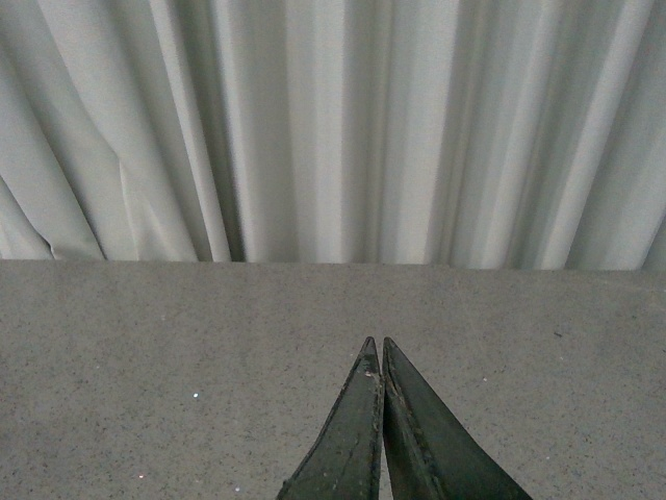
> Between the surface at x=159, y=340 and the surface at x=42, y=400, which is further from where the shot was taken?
The surface at x=159, y=340.
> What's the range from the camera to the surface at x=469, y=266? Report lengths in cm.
It's 70.0 centimeters away.
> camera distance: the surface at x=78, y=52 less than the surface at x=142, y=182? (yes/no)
yes
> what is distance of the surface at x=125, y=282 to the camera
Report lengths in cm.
It's 61.8 centimeters away.
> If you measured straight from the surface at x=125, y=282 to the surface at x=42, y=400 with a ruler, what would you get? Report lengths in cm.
Approximately 21.6 centimeters.
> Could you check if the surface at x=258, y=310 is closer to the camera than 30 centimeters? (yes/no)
no
